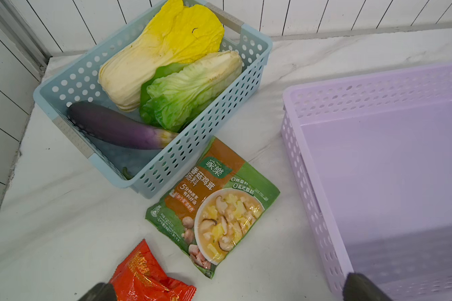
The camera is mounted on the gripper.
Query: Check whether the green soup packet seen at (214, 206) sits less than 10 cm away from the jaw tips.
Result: nope
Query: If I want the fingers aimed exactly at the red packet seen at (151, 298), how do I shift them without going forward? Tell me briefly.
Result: Move the gripper 7.6 cm left and 16.8 cm down.
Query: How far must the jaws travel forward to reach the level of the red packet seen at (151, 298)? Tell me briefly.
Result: 10.9 cm forward.
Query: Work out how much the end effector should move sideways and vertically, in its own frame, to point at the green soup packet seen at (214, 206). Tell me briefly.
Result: You'd move 0.3 cm left and 10.8 cm down.
